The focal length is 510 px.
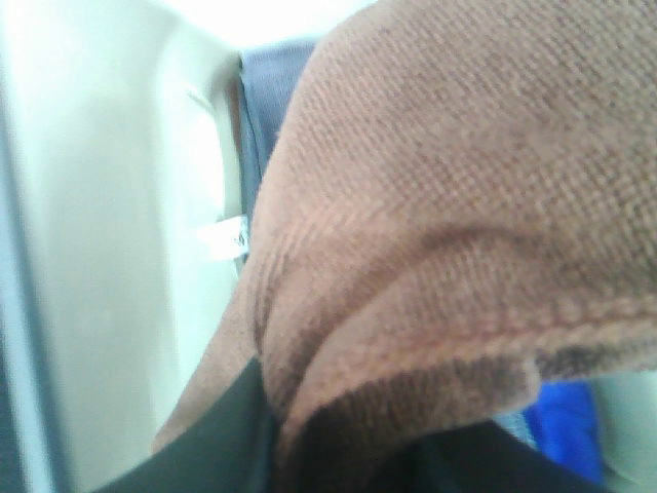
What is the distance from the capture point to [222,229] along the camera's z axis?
1.227 feet

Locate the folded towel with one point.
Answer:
(441, 205)

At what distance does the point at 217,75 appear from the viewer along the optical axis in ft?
1.259

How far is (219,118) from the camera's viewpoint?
386 mm

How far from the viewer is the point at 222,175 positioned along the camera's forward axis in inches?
15.10

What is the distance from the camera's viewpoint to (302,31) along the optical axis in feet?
1.242
